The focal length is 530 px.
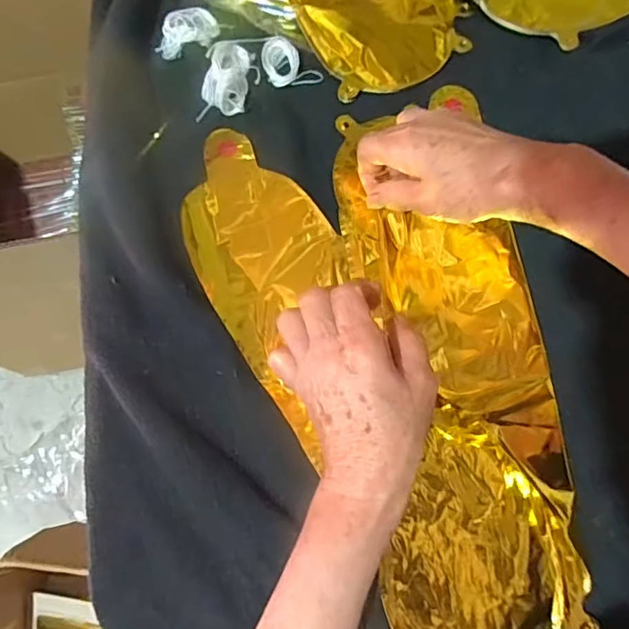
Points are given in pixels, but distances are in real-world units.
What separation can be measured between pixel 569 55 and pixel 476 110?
0.096 meters

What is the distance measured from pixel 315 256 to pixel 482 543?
22.9 cm

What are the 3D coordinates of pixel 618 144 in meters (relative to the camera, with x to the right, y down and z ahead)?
(0.253, -0.141, 0.438)

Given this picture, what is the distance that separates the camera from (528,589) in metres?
0.326

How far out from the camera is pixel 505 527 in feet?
1.117

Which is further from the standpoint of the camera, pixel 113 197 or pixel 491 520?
pixel 113 197

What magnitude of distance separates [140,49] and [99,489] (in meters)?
0.356

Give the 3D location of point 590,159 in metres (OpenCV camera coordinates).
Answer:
(0.159, -0.089, 0.304)

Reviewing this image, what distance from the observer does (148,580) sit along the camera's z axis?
1.126ft

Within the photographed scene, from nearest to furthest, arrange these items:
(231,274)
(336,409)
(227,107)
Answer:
(336,409)
(231,274)
(227,107)

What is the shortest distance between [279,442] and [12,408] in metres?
0.954

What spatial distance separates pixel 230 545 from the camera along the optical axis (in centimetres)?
34.5

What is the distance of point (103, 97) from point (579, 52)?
0.396 metres

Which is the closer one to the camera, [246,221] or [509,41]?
[246,221]

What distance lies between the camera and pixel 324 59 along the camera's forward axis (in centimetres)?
45.3

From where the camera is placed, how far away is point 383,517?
0.979ft

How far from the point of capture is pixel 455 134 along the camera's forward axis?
1.097 feet

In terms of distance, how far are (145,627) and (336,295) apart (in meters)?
0.241

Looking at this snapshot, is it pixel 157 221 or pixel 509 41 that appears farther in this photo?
pixel 509 41

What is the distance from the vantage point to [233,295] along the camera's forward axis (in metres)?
0.392

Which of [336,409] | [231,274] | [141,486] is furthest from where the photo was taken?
[231,274]

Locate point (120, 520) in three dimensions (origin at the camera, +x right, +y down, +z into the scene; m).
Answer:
(-0.128, 0.136, 0.352)

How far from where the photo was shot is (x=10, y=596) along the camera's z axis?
759 millimetres
